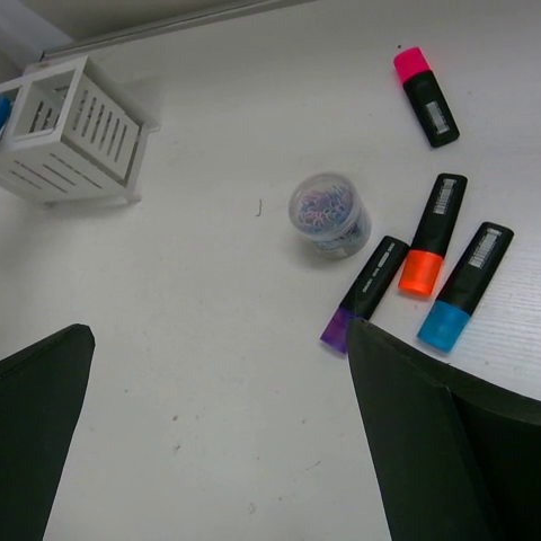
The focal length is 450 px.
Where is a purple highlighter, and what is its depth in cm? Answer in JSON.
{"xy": [373, 281], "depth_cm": 36.2}
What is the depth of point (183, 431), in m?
0.417
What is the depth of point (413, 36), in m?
0.436
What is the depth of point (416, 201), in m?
0.381
